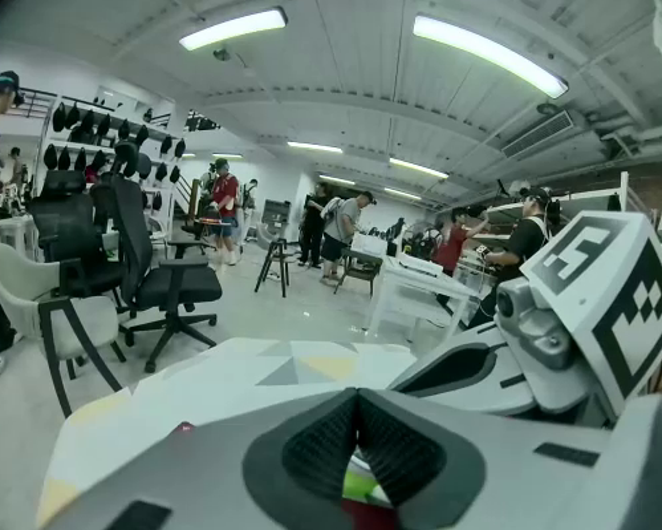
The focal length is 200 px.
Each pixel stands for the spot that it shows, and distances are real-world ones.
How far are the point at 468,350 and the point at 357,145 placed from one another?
4917 mm

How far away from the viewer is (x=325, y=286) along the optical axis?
308.6cm

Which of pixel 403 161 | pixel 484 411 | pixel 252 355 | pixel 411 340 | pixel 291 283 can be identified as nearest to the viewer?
pixel 484 411

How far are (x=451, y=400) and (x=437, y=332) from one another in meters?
2.505

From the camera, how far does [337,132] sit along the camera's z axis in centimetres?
377.2

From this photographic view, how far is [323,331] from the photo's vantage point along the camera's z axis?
5.907 ft

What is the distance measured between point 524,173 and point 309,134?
4.304 m

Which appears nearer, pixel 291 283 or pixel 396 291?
pixel 396 291

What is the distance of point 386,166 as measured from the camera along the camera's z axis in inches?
171.44

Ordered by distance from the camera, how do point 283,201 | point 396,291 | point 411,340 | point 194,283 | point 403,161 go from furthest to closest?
point 283,201, point 403,161, point 411,340, point 396,291, point 194,283

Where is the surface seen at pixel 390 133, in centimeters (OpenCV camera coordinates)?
(102.2, -240.8, 324.3)

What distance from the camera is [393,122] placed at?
286.6 centimetres

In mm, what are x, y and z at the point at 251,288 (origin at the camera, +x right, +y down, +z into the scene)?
(-974, 278, 2370)

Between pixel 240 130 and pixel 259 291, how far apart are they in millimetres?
4132

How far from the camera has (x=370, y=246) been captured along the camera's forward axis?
8.571ft

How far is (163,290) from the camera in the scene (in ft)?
3.008

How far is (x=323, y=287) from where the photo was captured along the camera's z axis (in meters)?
2.973

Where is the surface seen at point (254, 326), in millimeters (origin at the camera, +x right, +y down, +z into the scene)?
(-666, 510, 1620)

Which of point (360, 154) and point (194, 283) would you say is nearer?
point (194, 283)

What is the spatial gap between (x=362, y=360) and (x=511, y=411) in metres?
0.274

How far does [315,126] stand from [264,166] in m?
1.857

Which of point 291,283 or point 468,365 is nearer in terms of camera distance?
point 468,365

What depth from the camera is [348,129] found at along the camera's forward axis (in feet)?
11.691
